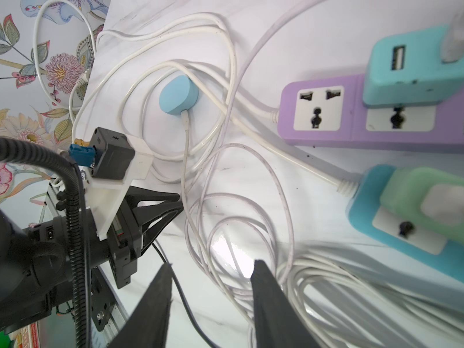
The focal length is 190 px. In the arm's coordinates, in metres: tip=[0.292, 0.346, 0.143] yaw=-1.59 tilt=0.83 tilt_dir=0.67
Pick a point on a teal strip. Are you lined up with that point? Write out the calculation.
Teal strip: at (415, 234)
Where the gripper would land if lowered straight down: (276, 236)
Gap right in the picture ≈ 0.094 m
Gap up in the picture ≈ 0.016 m
Picture right, in the arm's axes = (cos(yaw), sin(yaw)) = (cos(-1.59), sin(-1.59)) = (-0.019, -1.000)
Picture up, in the arm's axes = (-sin(yaw), cos(yaw)) = (1.000, -0.019)
Move = gap right * picture right + gap up * picture up = 0.094 * (-0.019, -1.000) + 0.016 * (1.000, -0.019) = (0.014, -0.094) m
New position = tip + move = (0.292, 0.346) + (0.014, -0.094) = (0.306, 0.252) m
Length of the move = sqrt(0.014^2 + (-0.094)^2) = 0.095 m
Lined up (within 0.02 m)? 0.095 >= 0.02, so no
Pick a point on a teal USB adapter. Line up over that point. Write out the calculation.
Teal USB adapter: at (421, 69)
Where the gripper would land if lowered straight down: (276, 236)
Gap right in the picture ≈ 0.095 m
Gap up in the picture ≈ 0.097 m
Picture right, in the arm's axes = (cos(yaw), sin(yaw)) = (cos(-1.59), sin(-1.59)) = (-0.019, -1.000)
Picture up, in the arm's axes = (-sin(yaw), cos(yaw)) = (1.000, -0.019)
Move = gap right * picture right + gap up * picture up = 0.095 * (-0.019, -1.000) + 0.097 * (1.000, -0.019) = (0.095, -0.097) m
New position = tip + move = (0.292, 0.346) + (0.095, -0.097) = (0.387, 0.249) m
Length of the move = sqrt(0.095^2 + (-0.097)^2) = 0.136 m
Lined up to begin with (within 0.02 m)? 0.136 >= 0.02, so no
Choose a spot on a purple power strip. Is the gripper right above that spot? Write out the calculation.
Purple power strip: at (355, 120)
Where the gripper would land if lowered straight down: (276, 236)
Gap right in the picture ≈ 0.069 m
Gap up in the picture ≈ 0.090 m
Picture right, in the arm's axes = (cos(yaw), sin(yaw)) = (cos(-1.59), sin(-1.59)) = (-0.019, -1.000)
Picture up, in the arm's axes = (-sin(yaw), cos(yaw)) = (1.000, -0.019)
Move = gap right * picture right + gap up * picture up = 0.069 * (-0.019, -1.000) + 0.090 * (1.000, -0.019) = (0.089, -0.071) m
New position = tip + move = (0.292, 0.346) + (0.089, -0.071) = (0.381, 0.275) m
Length of the move = sqrt(0.089^2 + (-0.071)^2) = 0.114 m
Lined up (within 0.02 m)? 0.114 >= 0.02, so no
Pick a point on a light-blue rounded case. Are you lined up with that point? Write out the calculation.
Light-blue rounded case: at (178, 94)
Where the gripper would land if lowered straight down: (276, 236)
Gap right in the picture ≈ -0.118 m
Gap up in the picture ≈ 0.168 m
Picture right, in the arm's axes = (cos(yaw), sin(yaw)) = (cos(-1.59), sin(-1.59)) = (-0.019, -1.000)
Picture up, in the arm's axes = (-sin(yaw), cos(yaw)) = (1.000, -0.019)
Move = gap right * picture right + gap up * picture up = -0.118 * (-0.019, -1.000) + 0.168 * (1.000, -0.019) = (0.170, 0.115) m
New position = tip + move = (0.292, 0.346) + (0.170, 0.115) = (0.462, 0.461) m
Length of the move = sqrt(0.170^2 + 0.115^2) = 0.205 m
Lined up (within 0.02 m)? 0.205 >= 0.02, so no
